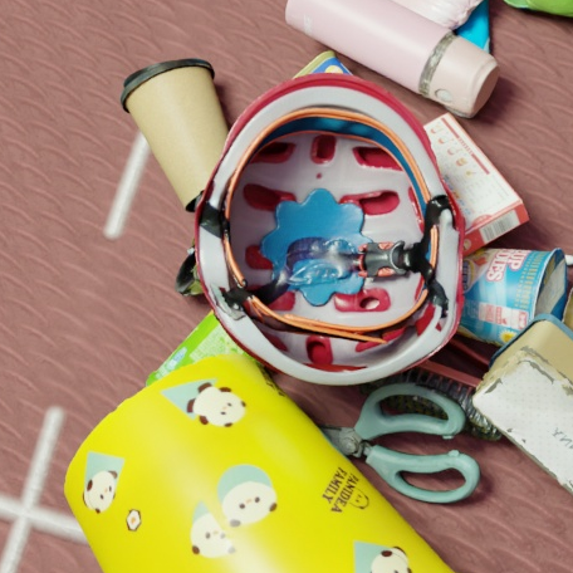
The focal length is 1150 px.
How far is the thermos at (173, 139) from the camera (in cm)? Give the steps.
Edge pixels: (131, 74), (202, 190)
Actual size across the view ≈ 12.9 cm
Apparent size = √((202 - 131)² + (190 - 74)²) = 136 px
Depth = focal length × actual size / apparent size = 1150 × 12.9 / 136 = 109.1 cm
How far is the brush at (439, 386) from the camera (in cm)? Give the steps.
Edge pixels: (360, 389), (493, 424)
Actual size across the view ≈ 11.7 cm
Apparent size = √((493 - 360)² + (424 - 389)²) = 138 px
Depth = focal length × actual size / apparent size = 1150 × 11.7 / 138 = 97.5 cm
